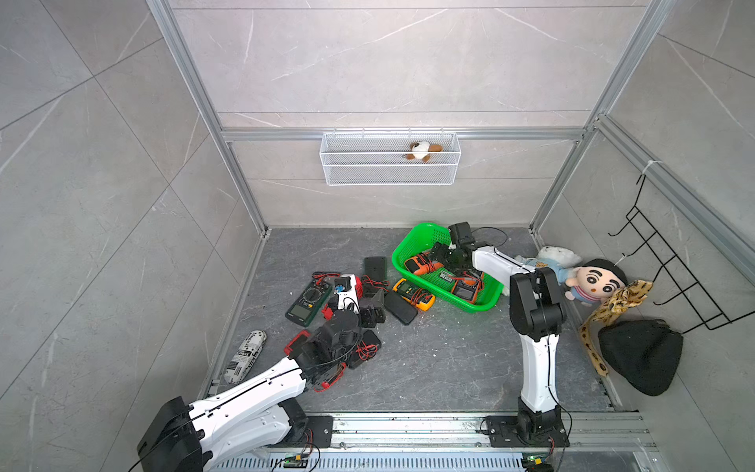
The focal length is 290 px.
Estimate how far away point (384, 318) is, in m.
0.704
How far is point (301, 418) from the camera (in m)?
0.656
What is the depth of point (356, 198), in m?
1.158
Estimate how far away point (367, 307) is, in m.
0.668
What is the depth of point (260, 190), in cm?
112.9
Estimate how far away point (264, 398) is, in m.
0.489
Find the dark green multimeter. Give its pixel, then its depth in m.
(301, 311), 0.955 m
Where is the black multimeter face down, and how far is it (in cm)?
(403, 310), 94.5 cm
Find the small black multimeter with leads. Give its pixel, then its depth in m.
(369, 345), 0.861 m
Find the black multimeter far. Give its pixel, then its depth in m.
(374, 279), 1.019 m
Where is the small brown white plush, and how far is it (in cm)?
(422, 150), 88.1 cm
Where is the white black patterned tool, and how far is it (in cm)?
(253, 345), 86.6 cm
